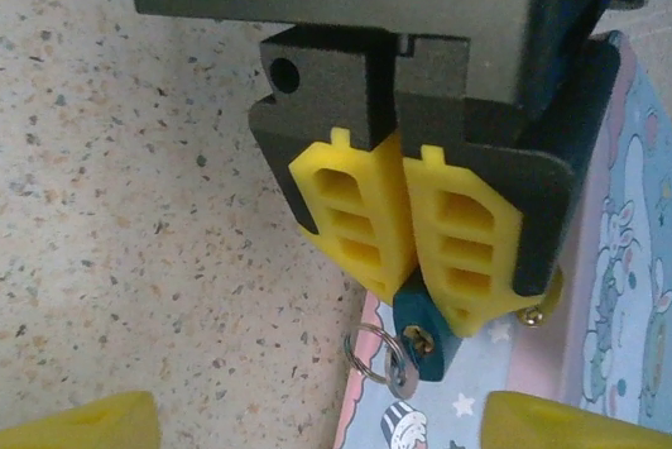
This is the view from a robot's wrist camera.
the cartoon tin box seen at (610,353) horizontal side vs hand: right
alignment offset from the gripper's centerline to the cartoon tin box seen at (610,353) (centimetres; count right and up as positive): (9.5, -3.3)
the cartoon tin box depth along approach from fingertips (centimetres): 5.7
